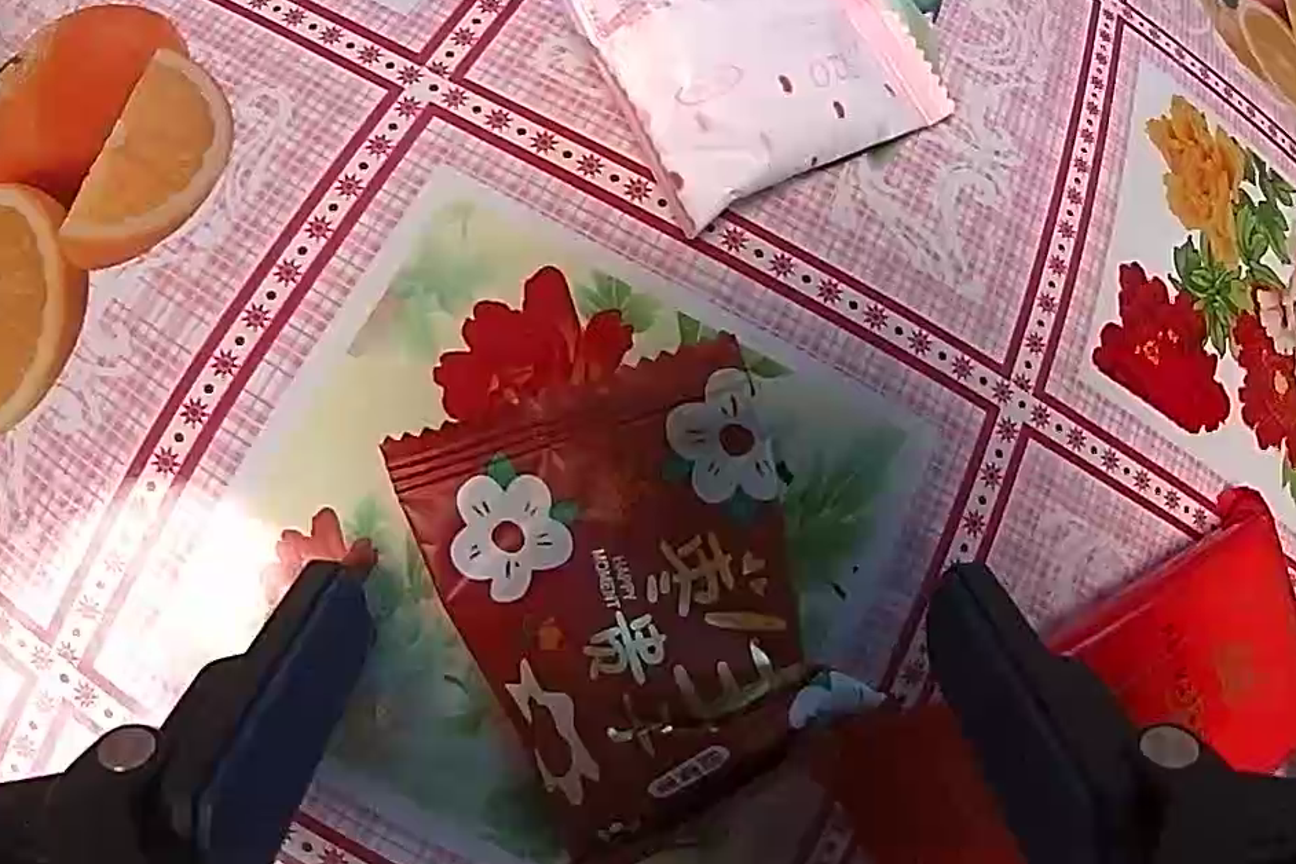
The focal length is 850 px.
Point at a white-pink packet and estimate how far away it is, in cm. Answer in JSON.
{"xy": [764, 66], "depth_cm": 13.9}
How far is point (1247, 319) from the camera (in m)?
0.166
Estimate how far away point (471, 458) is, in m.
0.119
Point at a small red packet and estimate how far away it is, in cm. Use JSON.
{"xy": [603, 533], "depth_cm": 11.7}
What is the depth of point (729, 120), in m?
0.136
